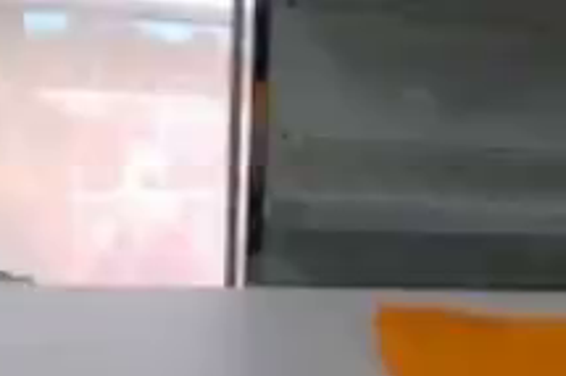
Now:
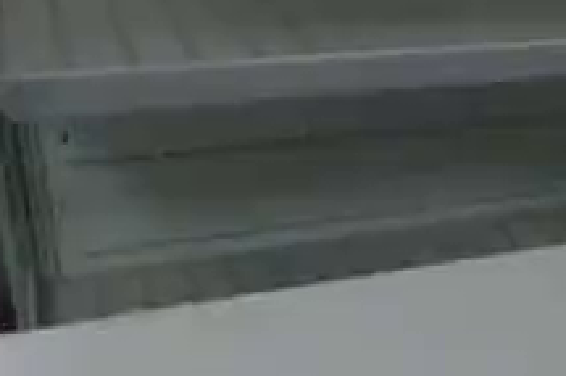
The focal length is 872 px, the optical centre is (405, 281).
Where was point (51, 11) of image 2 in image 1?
[297, 159]
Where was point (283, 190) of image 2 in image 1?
hidden
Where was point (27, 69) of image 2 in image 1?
[288, 192]
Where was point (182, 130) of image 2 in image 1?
[374, 263]
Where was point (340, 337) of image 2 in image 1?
[544, 313]
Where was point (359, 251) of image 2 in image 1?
out of view
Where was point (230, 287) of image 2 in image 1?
out of view
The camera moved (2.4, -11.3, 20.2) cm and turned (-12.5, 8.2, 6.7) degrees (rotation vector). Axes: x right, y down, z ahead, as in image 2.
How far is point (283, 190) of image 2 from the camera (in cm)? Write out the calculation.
In image 1: hidden, so can't triangulate
Depth ≈ 124.1 cm
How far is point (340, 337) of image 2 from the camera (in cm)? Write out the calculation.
In image 1: (544, 313)
Lens distortion: small
With the camera's turn undone = (544, 313) rotated by (12.5, -8.2, -6.7) degrees = (411, 113)
Disparity in y = 113 − 337 = -224 px
Pixels from centre = 113 − 281 = -168 px
Depth = (focal length × move down − pixels from centre × move ahead) / disparity = (872 × (-11.3) − (-168) × 20.2) / (-224) = (-9853.6 − (-3393.6)) / (-224) = -6460 / (-224) = 28.8 cm
